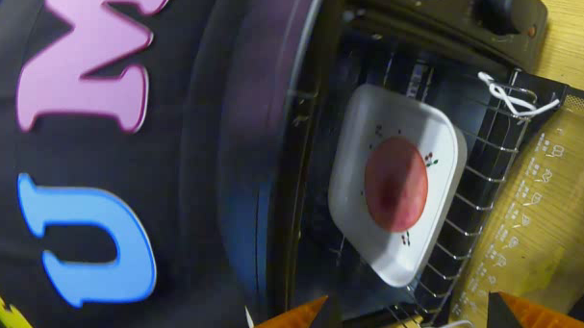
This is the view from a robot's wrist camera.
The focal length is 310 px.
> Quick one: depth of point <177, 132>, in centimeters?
53.4 centimeters
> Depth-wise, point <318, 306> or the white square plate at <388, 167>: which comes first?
point <318, 306>
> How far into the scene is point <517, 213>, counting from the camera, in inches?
8.1 inches
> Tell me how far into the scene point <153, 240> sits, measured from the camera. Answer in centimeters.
57.8 centimeters
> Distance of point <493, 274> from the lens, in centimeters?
22.4 centimeters
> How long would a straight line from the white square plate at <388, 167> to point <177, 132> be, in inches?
16.3 inches
